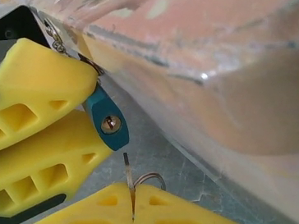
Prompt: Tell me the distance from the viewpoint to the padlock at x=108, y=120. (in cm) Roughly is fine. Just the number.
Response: 13

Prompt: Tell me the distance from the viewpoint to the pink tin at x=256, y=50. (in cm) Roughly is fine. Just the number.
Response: 4

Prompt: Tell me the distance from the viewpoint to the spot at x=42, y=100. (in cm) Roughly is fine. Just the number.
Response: 11

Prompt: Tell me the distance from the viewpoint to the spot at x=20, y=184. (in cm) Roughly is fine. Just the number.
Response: 13

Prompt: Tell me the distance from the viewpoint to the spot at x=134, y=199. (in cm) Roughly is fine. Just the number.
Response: 8

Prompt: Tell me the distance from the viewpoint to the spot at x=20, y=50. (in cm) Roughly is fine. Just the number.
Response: 12

